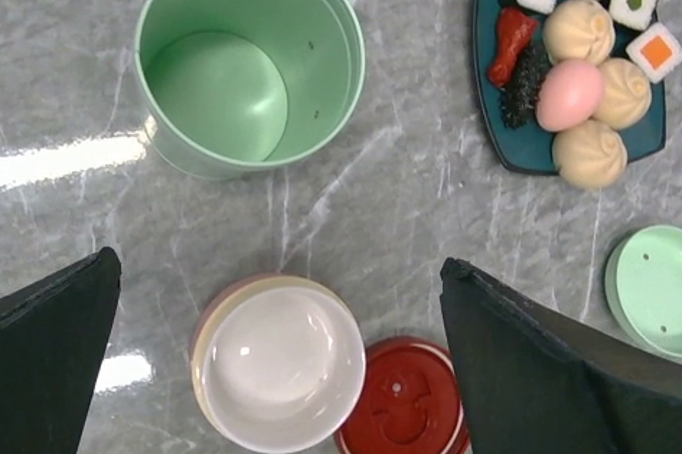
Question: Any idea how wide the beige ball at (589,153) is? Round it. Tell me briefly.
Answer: The width across the beige ball at (589,153) works out to 2 inches.

